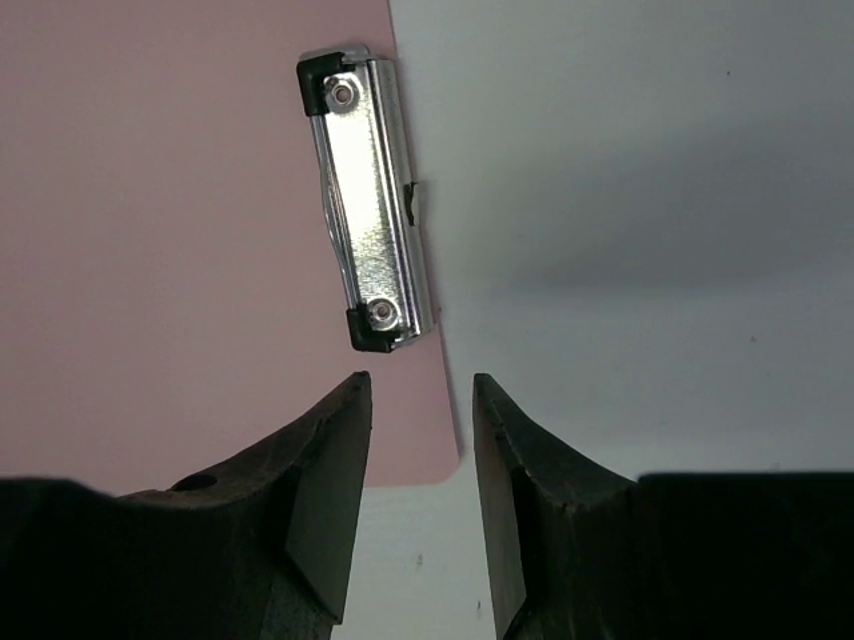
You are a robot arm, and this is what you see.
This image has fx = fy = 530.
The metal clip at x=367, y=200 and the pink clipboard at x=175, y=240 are 2.9 inches apart.
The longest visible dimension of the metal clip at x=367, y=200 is 3.7 inches.
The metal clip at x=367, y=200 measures 1.3 inches across.
